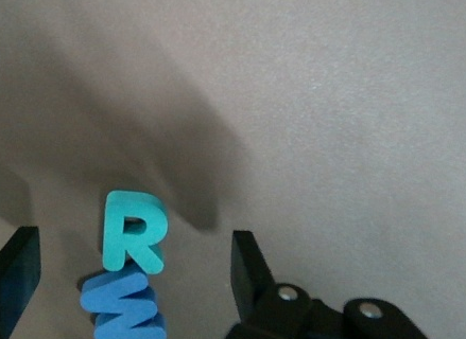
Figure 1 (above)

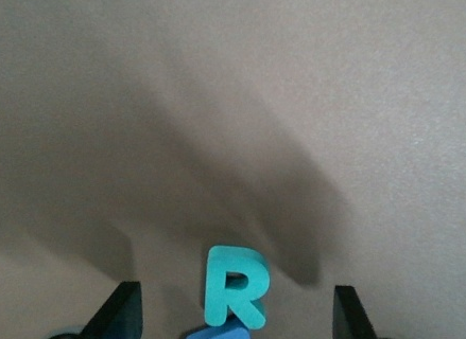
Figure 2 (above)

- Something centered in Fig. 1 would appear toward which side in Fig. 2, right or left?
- right
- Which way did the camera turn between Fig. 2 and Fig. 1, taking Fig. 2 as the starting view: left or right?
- right
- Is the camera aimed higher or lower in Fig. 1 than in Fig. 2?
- lower
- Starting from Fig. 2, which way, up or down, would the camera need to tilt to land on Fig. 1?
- down
